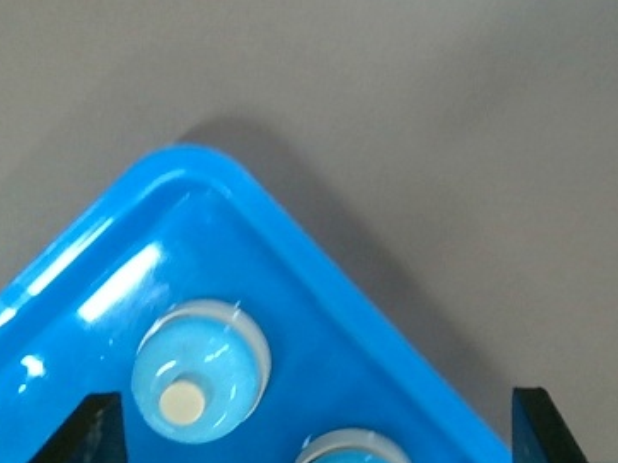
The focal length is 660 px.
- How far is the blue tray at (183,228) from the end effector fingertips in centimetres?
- 17.7 cm
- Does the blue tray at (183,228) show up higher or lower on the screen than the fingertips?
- higher
